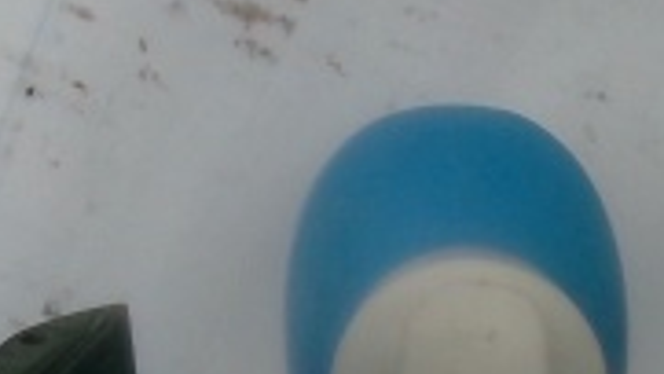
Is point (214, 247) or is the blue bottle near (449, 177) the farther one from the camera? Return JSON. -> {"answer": "point (214, 247)"}
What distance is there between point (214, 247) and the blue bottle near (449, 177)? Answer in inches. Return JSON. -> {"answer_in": 7.3}
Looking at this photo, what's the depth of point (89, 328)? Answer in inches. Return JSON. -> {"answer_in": 3.6}
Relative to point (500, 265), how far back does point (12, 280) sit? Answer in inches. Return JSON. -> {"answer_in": 7.9}
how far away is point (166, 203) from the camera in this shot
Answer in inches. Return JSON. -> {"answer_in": 11.4}
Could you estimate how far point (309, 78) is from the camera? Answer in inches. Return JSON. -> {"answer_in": 11.2}
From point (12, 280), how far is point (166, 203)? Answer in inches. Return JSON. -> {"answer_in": 2.5}
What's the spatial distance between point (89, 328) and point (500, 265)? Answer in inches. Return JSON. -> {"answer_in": 1.9}
